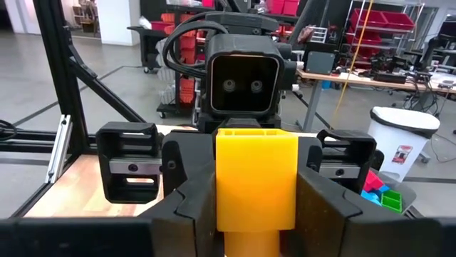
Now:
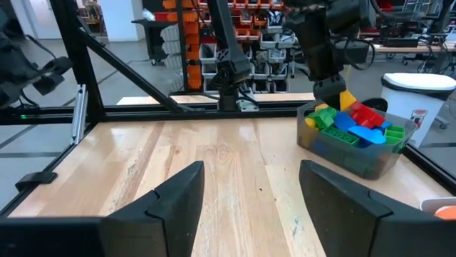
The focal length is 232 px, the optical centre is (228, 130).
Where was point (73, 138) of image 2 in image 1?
[50, 175]
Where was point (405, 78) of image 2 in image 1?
[393, 113]
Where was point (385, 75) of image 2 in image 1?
[374, 108]
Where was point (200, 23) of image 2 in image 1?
[197, 40]
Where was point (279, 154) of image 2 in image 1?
hidden
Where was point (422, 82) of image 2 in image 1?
[408, 119]
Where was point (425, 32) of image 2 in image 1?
[411, 70]
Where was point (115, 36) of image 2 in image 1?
[109, 39]
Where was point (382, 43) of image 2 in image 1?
[373, 77]
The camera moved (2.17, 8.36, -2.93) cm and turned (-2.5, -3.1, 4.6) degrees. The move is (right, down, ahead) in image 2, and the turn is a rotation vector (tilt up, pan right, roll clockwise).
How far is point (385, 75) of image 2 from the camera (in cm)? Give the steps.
Same point in image 1: (374, 108)
Lens distortion: small
Without the rotation = (374, 108) rotated by (2.5, 3.1, -4.6) degrees = (390, 84)
Shift in y = 84 - 75 = 9 px, too small to triangulate
Estimated depth ≈ 182.6 cm
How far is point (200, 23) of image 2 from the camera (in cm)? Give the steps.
Same point in image 1: (197, 40)
Lens distortion: small
Without the rotation = (197, 40) rotated by (2.5, 3.1, -4.6) degrees = (202, 31)
Shift in y = 31 - 23 = 8 px, too small to triangulate
Estimated depth ≈ 231.8 cm
